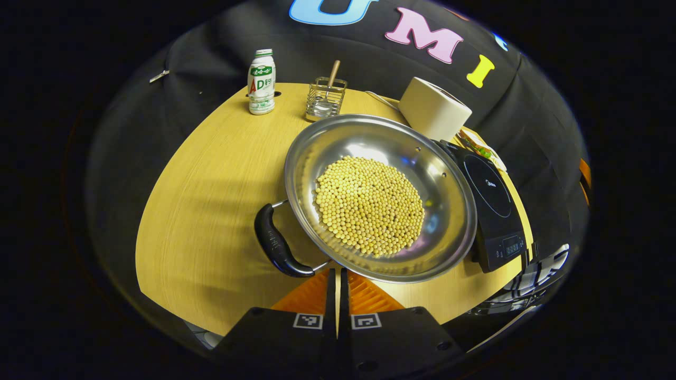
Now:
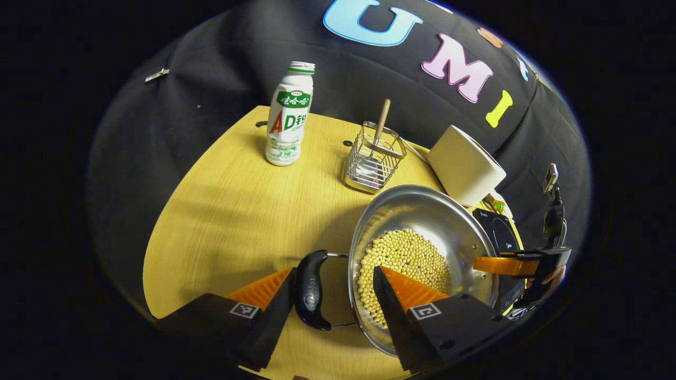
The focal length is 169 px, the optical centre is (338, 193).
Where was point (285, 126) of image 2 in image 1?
[257, 87]
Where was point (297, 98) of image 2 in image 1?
[262, 70]
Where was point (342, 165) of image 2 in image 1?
[305, 108]
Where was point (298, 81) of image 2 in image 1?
[262, 60]
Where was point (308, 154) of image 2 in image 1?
[282, 105]
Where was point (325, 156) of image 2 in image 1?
[294, 105]
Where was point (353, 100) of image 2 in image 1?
[327, 69]
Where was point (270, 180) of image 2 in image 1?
[250, 125]
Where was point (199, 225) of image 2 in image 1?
[201, 151]
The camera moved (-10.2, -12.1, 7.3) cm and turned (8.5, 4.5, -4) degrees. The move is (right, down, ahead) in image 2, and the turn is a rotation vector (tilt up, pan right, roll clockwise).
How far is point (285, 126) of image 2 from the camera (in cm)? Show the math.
Same point in image 1: (257, 87)
Lens distortion: too large to triangulate
Depth by eye ≈ 21.7 cm
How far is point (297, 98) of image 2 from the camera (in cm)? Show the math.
Same point in image 1: (262, 70)
Lens distortion: too large to triangulate
Depth by eye ≈ 19.1 cm
